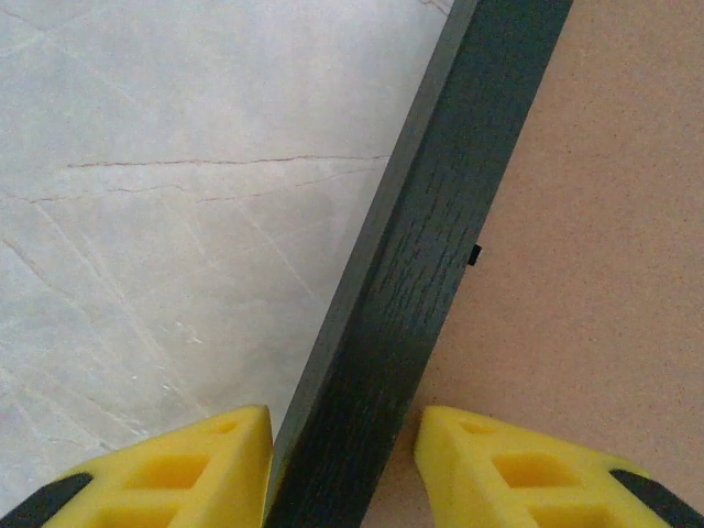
- the black rail at (x=440, y=219) depth value: 8.2 cm
- point (x=642, y=245) camera distance: 11.8 cm
- point (x=614, y=437) observed depth: 12.2 cm
- distance from camera to point (x=88, y=184): 9.7 cm
- point (x=386, y=89) observed depth: 10.7 cm
